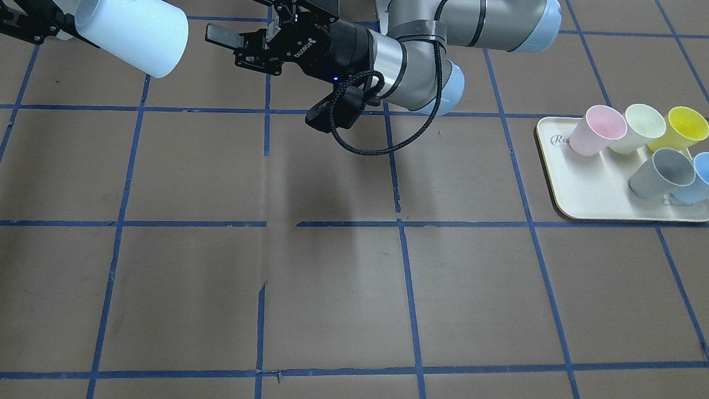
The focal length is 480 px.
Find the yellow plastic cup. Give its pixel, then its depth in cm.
(684, 126), 93.2 cm
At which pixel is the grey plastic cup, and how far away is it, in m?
(660, 175), 0.862 m
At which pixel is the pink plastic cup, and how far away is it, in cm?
(600, 126), 93.3 cm
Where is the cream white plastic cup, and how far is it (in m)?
(644, 124), 0.929 m
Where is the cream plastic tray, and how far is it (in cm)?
(595, 186), 91.3 cm
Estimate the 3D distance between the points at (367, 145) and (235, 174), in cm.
25.8
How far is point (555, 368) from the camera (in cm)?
75.4
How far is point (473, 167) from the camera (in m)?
0.929
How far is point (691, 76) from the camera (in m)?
1.069
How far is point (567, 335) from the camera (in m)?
0.779
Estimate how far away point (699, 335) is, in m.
0.795
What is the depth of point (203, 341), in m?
0.750
